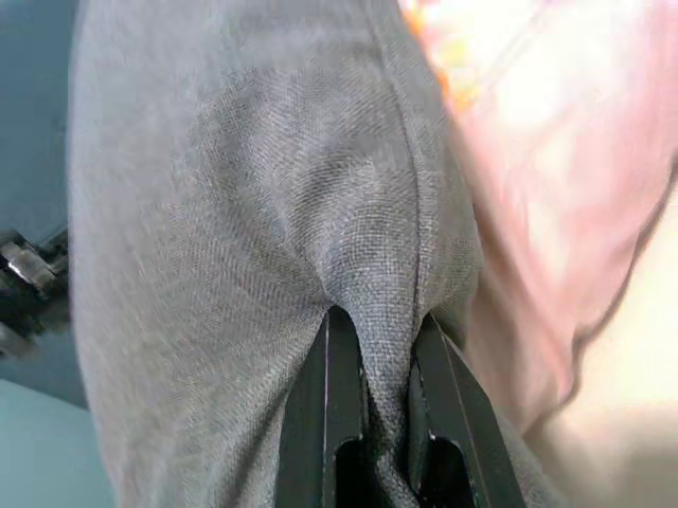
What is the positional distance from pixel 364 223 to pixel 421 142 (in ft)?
0.100

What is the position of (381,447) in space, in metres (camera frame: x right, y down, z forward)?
(0.007, 0.034, 0.074)

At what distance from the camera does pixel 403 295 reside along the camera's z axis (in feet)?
0.270

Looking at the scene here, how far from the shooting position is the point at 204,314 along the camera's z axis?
115 millimetres

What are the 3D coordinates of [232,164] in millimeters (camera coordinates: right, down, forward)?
(-29, -23, 115)

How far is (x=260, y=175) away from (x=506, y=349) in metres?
0.124

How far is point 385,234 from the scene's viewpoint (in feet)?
0.285

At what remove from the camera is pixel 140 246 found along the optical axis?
0.129 m

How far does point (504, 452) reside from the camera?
0.216 feet

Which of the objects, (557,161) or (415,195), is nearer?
(415,195)

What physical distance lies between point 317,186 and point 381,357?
0.043 metres

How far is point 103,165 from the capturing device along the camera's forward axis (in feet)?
0.488

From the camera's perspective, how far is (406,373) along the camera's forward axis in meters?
0.078

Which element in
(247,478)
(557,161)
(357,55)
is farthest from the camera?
(557,161)

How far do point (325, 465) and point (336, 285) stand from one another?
0.121 feet

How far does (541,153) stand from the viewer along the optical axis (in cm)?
17.4

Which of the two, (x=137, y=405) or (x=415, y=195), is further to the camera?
(x=137, y=405)

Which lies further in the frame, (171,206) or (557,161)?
(557,161)

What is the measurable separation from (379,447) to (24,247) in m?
0.267

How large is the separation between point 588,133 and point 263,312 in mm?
149

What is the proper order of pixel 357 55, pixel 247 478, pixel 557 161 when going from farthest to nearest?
pixel 557 161 > pixel 357 55 > pixel 247 478

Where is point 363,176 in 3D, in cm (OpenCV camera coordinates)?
(0.5, -1.7, 9.6)

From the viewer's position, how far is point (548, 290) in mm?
174
